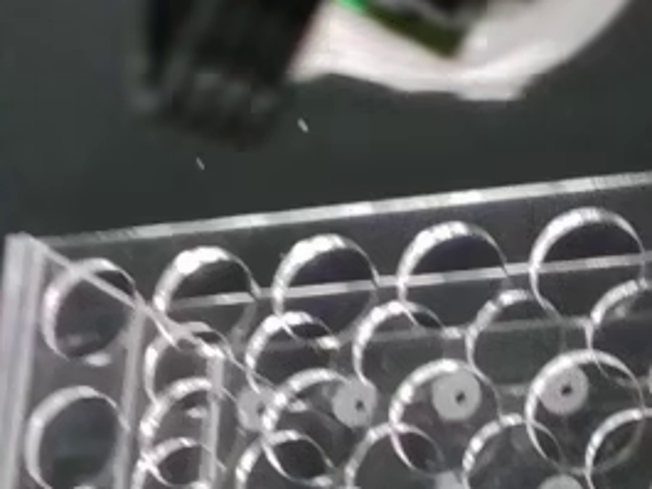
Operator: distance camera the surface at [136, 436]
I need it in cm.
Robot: 31.2 cm
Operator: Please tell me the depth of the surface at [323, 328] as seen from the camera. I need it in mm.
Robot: 329 mm
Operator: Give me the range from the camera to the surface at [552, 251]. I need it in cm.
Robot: 31.4 cm
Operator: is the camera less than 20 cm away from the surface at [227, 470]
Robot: No
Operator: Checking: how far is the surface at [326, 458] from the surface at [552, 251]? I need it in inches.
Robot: 2.6 in
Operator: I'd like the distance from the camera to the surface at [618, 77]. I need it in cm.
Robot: 33.2 cm
